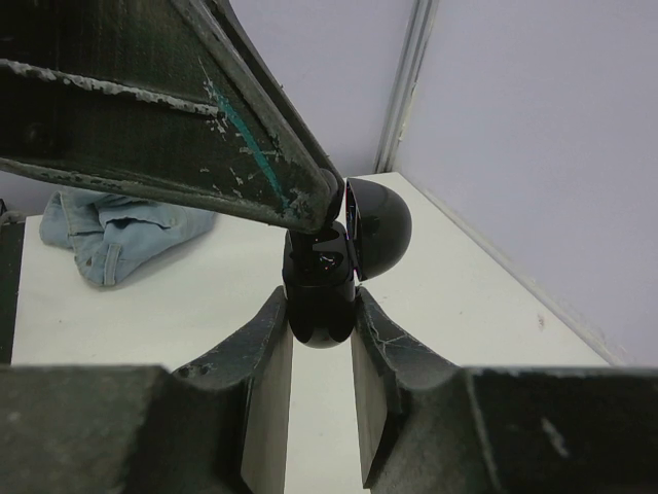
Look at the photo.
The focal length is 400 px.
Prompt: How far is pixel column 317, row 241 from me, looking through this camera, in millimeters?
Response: Roughly 116 millimeters from the viewpoint.

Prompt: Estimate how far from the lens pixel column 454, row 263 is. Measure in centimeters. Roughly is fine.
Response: 68 centimeters.

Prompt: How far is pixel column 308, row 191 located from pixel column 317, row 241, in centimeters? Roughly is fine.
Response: Straight line: 2 centimeters.

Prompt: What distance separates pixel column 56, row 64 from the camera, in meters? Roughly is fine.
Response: 0.09 meters or so.

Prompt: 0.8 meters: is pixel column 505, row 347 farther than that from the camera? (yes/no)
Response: no

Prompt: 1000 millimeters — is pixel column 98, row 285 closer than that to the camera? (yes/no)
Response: yes

